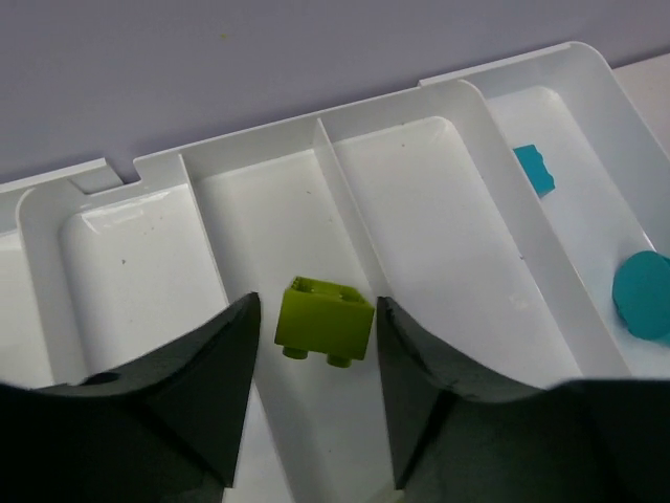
Question: How much distance separates the camera from the point at (373, 366)?
Answer: I'd say 22.8 centimeters.

Question: How much distance separates the camera from the point at (254, 226)?
Answer: I'd say 24.4 centimeters.

Question: How much distance separates the camera from the point at (399, 395)?
Answer: I'd say 9.6 centimeters.

Question: How much distance separates the camera from the point at (238, 314)?
Answer: I'd say 11.7 centimeters.

Question: How much distance separates the camera from the point at (572, 122)?
Answer: I'd say 30.3 centimeters.

Question: How much distance separates the camera from the point at (60, 319)?
Answer: I'd say 20.5 centimeters.

Question: For the log: distance between the point at (60, 319) and the point at (666, 266)?
Answer: Roughly 33.1 centimeters.

Question: I'm wondering how far the point at (373, 366) is from the point at (238, 314).
Answer: Just about 13.0 centimeters.

